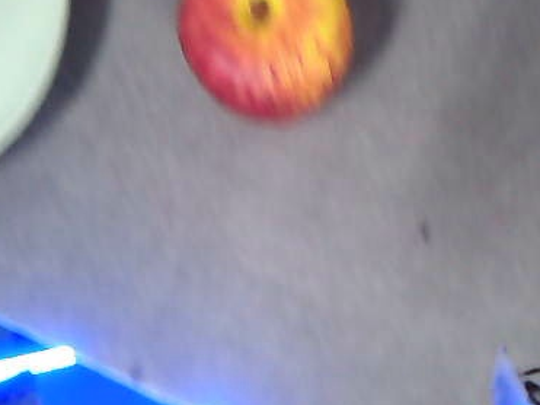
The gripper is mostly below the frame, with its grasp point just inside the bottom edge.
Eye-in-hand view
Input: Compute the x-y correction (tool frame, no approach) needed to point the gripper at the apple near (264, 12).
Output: 0.1 inches left; 2.7 inches up.
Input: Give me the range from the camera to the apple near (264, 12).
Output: 10.3 inches.
